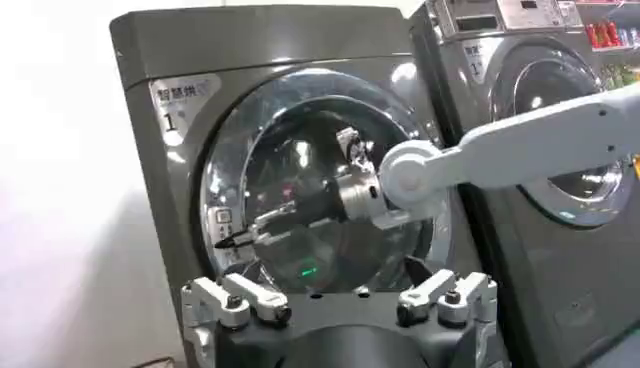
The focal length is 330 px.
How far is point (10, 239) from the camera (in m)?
1.096
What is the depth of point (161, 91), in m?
0.595
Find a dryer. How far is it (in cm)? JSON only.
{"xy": [252, 81], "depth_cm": 65.5}
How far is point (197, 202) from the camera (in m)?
0.581
